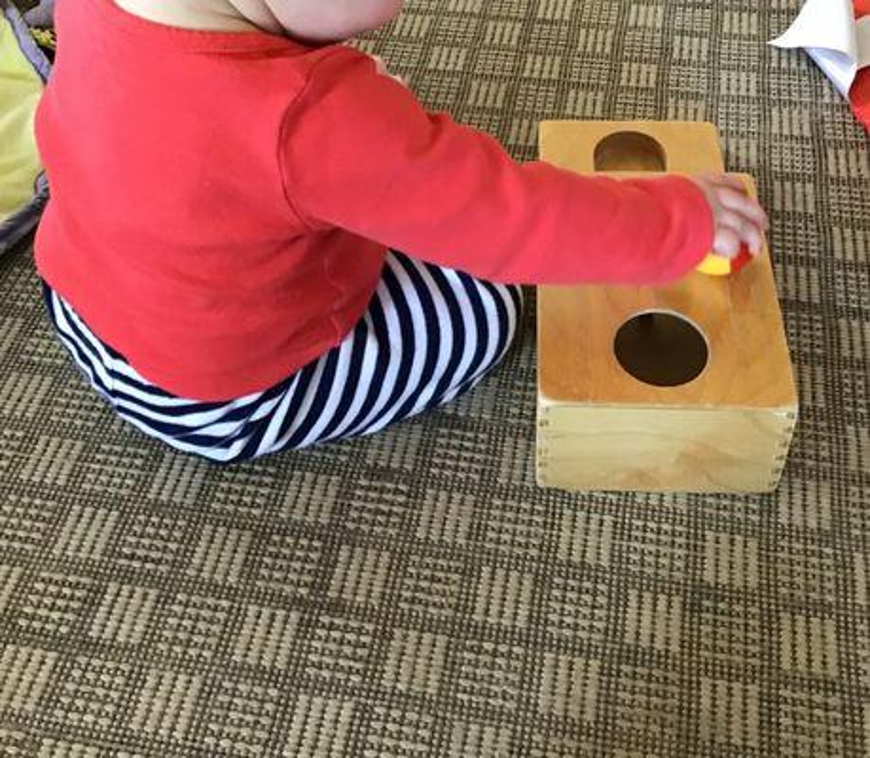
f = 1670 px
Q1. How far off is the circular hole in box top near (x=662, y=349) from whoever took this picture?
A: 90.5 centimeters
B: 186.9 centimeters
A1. A: 90.5 centimeters

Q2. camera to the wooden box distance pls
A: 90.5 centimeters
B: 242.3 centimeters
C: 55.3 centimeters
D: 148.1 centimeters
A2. A: 90.5 centimeters

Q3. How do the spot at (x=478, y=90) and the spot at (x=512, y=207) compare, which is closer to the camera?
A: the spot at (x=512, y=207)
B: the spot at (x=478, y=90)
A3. A: the spot at (x=512, y=207)

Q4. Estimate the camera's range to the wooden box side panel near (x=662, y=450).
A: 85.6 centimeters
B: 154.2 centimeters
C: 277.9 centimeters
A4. A: 85.6 centimeters

